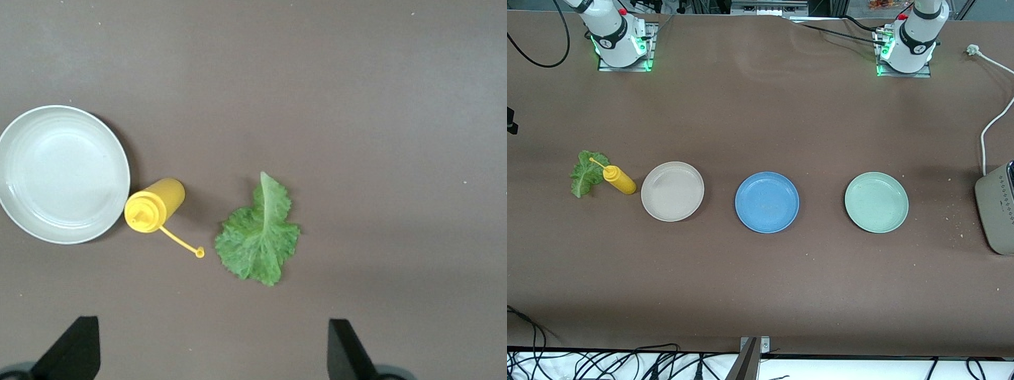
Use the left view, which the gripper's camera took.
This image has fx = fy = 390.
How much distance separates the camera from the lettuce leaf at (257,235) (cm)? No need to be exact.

56 centimetres

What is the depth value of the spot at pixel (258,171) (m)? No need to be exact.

0.57 metres

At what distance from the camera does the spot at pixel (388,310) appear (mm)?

602 millimetres

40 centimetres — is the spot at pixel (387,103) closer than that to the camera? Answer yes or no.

no

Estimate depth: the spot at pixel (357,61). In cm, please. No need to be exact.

54 centimetres

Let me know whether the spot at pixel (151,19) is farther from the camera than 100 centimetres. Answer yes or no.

no

